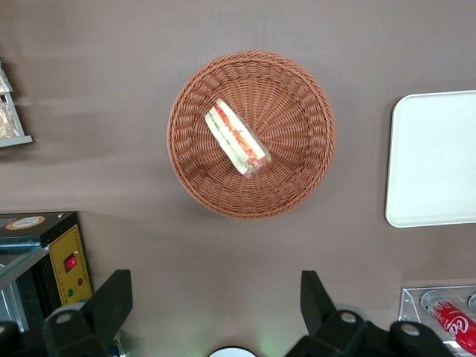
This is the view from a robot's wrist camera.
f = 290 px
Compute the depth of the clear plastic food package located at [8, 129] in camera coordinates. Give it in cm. 53.2 cm.
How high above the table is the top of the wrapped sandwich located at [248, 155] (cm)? 13.3 cm.
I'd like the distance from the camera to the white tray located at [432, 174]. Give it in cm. 57.3 cm.
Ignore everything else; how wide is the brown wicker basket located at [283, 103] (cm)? 28.8 cm.
